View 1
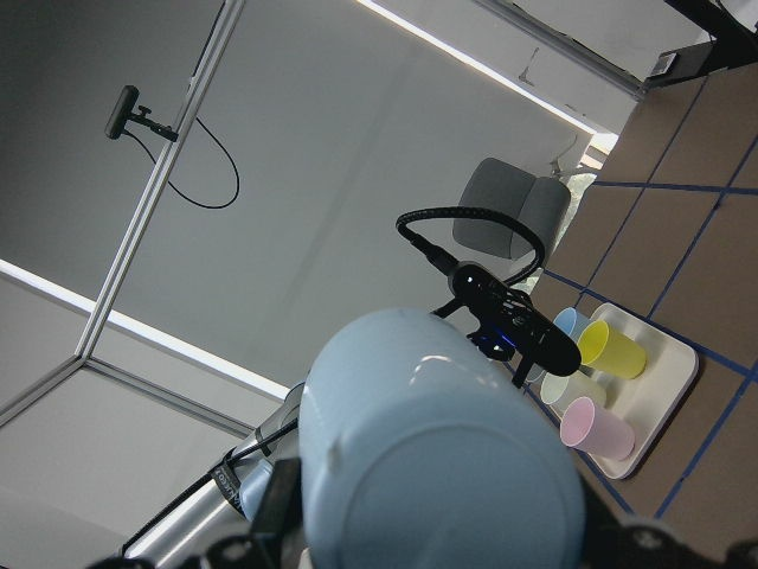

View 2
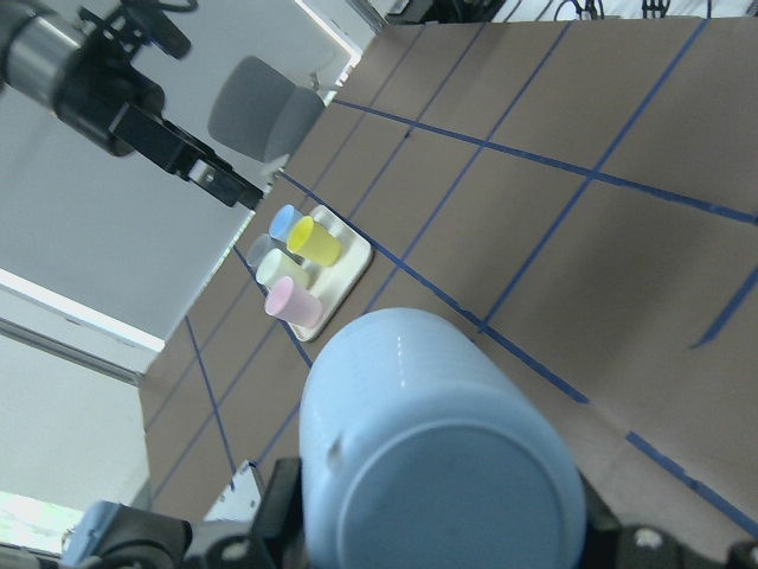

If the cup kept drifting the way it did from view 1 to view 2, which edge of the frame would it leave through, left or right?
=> left
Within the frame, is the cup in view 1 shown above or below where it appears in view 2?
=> below
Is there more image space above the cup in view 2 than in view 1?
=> no
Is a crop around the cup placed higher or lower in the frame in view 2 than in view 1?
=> higher
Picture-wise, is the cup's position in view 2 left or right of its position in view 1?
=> left
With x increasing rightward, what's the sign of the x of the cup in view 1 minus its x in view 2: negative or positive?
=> positive
